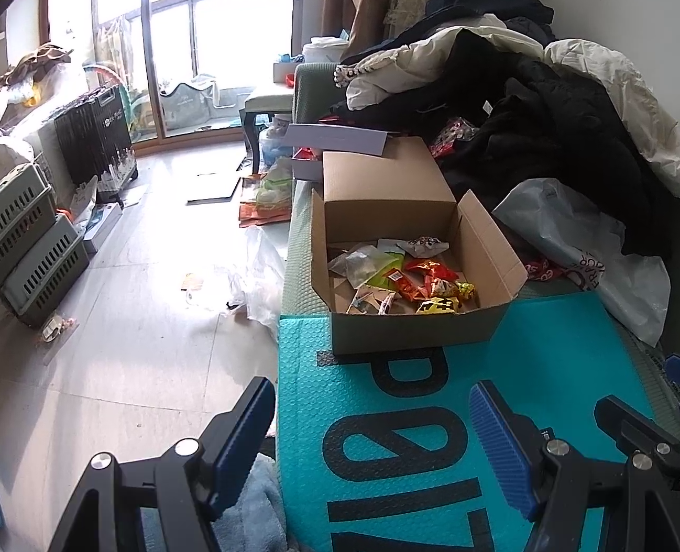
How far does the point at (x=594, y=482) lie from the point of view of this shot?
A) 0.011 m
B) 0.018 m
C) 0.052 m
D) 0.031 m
C
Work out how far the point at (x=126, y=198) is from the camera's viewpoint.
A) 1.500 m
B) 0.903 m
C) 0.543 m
A
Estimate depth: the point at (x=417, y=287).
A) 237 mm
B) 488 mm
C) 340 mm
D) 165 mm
B
